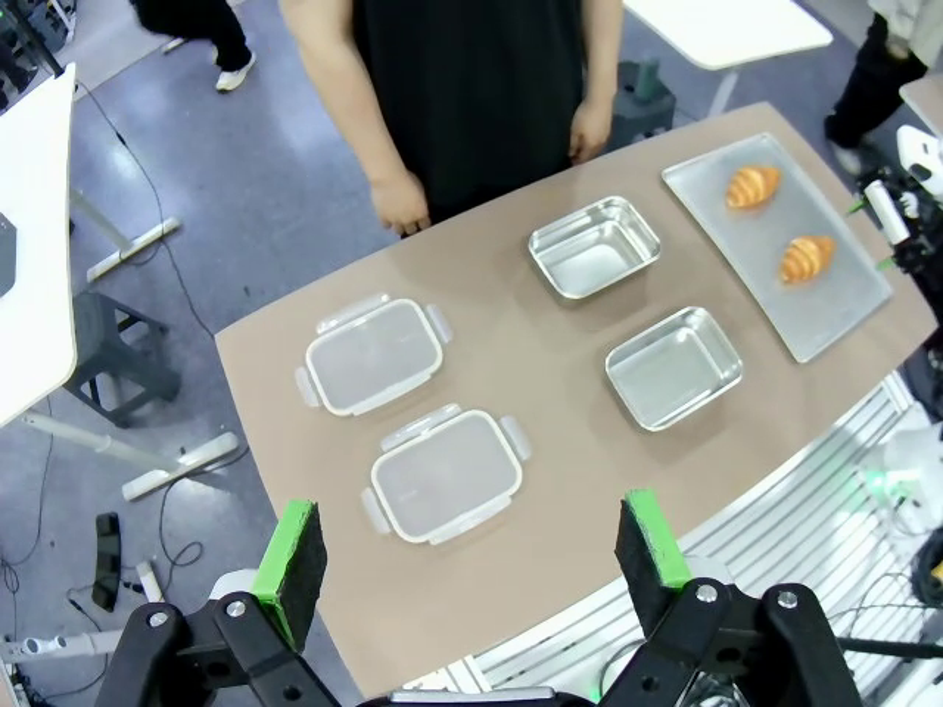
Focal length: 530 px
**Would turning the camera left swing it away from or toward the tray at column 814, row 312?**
away from

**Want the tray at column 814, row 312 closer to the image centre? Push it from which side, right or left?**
right

